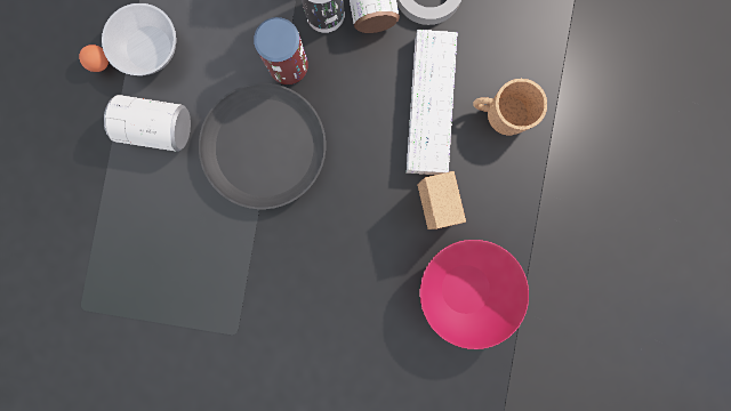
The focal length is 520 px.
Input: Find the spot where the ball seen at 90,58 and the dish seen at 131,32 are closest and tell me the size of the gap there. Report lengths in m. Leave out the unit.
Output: 0.011
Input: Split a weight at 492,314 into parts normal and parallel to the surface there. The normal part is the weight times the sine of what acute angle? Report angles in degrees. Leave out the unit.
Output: 49
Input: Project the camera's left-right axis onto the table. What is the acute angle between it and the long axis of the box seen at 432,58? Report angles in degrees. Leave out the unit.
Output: 86
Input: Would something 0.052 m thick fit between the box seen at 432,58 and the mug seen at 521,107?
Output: no
